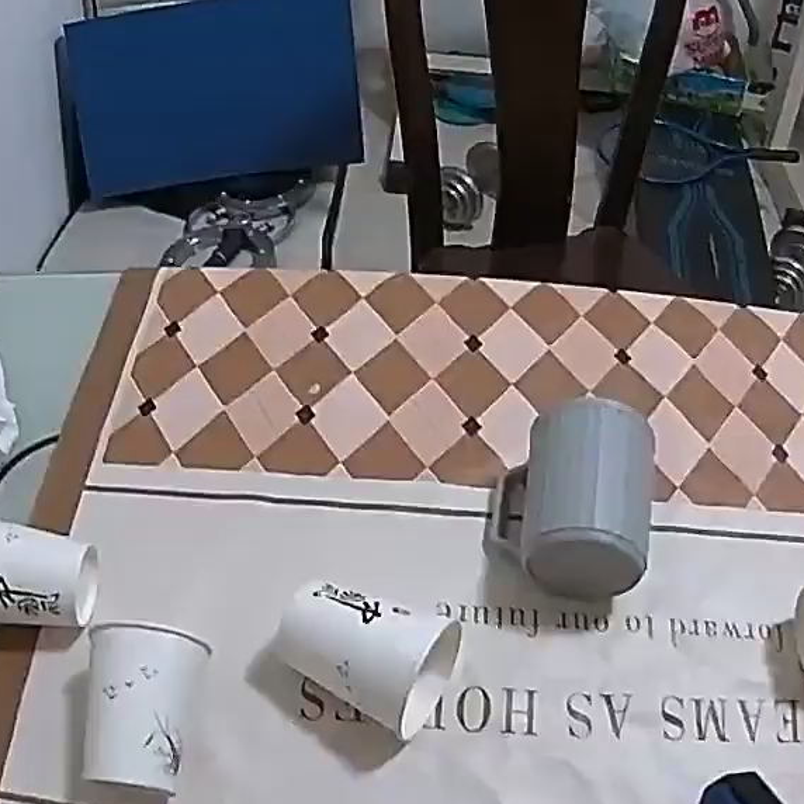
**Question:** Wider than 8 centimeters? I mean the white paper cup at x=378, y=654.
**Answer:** No.

